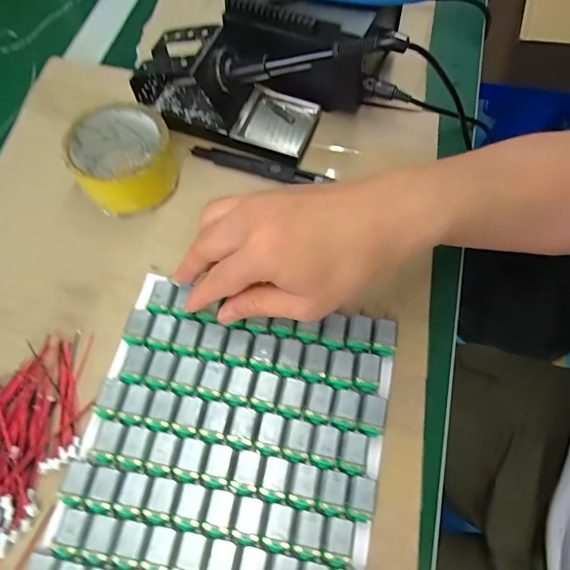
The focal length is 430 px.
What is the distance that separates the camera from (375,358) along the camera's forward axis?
32.0cm

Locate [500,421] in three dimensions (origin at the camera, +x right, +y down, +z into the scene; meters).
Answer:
(0.225, 0.142, 0.449)

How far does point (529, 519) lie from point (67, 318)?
0.455 meters

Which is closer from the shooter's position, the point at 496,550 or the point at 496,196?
the point at 496,196

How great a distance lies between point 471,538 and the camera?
482 mm

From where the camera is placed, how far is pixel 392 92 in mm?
403

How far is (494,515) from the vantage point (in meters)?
0.420

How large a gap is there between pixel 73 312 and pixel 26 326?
0.120 feet

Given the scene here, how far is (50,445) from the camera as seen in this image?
0.988 feet

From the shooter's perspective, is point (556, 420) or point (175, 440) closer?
point (175, 440)

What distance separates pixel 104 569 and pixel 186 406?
10.6 cm

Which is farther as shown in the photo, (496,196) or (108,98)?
(108,98)

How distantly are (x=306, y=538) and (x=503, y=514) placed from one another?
253mm

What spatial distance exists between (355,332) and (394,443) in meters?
0.085

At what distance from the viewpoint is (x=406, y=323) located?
343 mm

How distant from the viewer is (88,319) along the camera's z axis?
13.56 inches

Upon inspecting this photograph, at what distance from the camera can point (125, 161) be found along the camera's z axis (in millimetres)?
408

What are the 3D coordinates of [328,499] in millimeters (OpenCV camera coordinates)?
(29, 140, 282)

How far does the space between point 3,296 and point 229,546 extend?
262 millimetres

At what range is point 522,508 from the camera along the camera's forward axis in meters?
0.416

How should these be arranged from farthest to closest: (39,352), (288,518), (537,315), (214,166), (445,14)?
1. (537,315)
2. (445,14)
3. (214,166)
4. (39,352)
5. (288,518)

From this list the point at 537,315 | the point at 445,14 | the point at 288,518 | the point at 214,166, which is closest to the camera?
the point at 288,518

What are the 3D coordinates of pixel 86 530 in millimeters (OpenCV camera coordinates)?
(-126, 155, 273)
